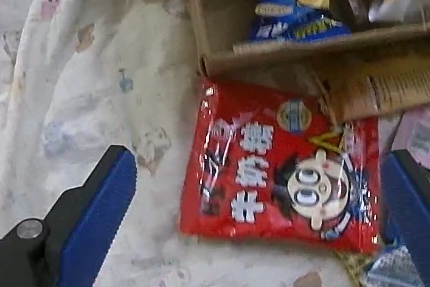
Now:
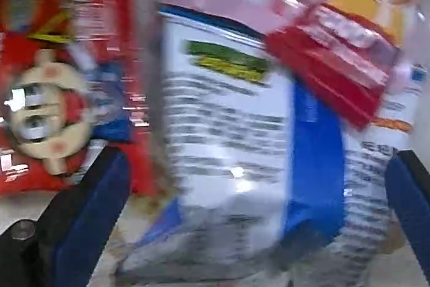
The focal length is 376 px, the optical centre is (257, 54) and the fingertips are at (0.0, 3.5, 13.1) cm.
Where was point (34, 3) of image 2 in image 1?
[307, 118]
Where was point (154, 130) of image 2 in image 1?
[378, 215]
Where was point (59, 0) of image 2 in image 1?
[332, 124]
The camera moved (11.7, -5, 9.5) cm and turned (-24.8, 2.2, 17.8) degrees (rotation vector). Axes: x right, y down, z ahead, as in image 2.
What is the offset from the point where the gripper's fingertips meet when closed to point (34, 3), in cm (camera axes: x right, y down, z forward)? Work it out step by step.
Match in image 1: (307, 118)
Lens distortion: too large to triangulate
Depth by eye ≈ 13.9 cm
Right of the camera ≈ -9.5 cm
Down from the camera ≈ -2.2 cm
Offset = (right, down, depth) - fingertips = (-9.5, -2.2, 13.9) - (0.0, 3.5, 13.1) = (-9.5, -5.7, 0.8) cm
Would closing now pinch that exact spot? no
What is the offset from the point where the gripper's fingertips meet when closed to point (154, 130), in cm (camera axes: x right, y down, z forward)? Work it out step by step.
Match in image 1: (378, 215)
Lens distortion: too large to triangulate
Depth by eye ≈ 14.3 cm
Right of the camera ≈ -4.1 cm
Down from the camera ≈ 3.0 cm
Offset = (right, down, depth) - fingertips = (-4.1, 3.0, 14.3) - (0.0, 3.5, 13.1) = (-4.1, -0.5, 1.2) cm
Would closing now pinch that exact spot? maybe
